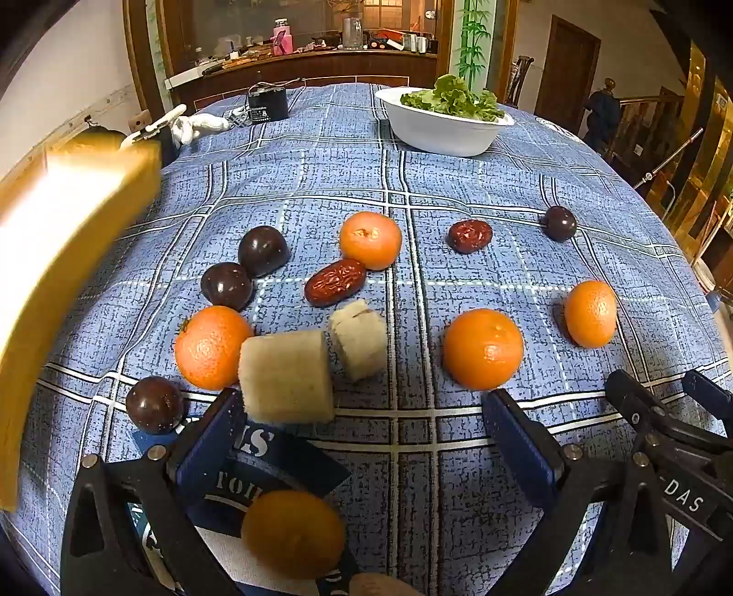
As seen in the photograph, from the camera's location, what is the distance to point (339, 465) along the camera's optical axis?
0.316 ft

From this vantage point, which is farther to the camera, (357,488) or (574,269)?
(574,269)

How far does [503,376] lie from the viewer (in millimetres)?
99

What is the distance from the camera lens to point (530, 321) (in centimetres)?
13.4

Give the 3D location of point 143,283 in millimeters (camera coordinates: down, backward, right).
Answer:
(-17, -148, -152)

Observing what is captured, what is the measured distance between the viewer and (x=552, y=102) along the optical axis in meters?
2.59

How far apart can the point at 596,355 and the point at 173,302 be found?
24.5cm

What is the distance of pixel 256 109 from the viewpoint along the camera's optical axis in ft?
0.99

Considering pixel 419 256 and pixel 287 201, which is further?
pixel 287 201

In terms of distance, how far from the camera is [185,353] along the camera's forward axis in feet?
0.30

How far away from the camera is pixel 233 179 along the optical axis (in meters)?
0.21

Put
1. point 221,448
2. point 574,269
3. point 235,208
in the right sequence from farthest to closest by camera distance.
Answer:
point 235,208 > point 574,269 > point 221,448

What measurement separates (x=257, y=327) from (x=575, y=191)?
318mm

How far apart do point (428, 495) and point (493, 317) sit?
7.4 centimetres

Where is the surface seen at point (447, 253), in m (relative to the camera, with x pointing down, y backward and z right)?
(-0.033, -0.164, 0.050)

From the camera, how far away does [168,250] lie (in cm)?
16.6

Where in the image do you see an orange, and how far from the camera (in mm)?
(293,534), 60 mm
